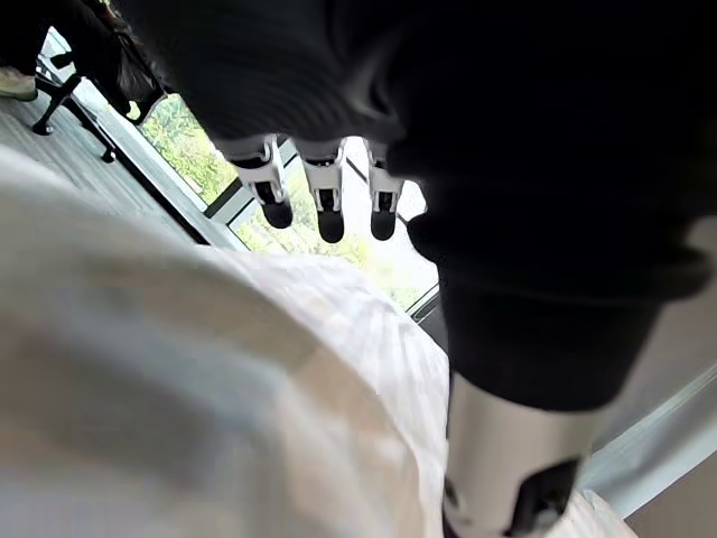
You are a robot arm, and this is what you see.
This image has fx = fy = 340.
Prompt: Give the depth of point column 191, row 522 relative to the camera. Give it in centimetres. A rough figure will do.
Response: Estimated at 7 cm.

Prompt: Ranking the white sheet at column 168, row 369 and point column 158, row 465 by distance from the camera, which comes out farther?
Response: I think the white sheet at column 168, row 369.

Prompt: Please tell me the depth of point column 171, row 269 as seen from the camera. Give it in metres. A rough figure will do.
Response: Depth: 0.14 m.

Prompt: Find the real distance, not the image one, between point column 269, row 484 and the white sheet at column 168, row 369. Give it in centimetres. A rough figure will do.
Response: Approximately 4 cm.

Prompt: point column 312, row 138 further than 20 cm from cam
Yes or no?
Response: no

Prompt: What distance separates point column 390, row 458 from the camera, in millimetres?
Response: Roughly 153 mm.

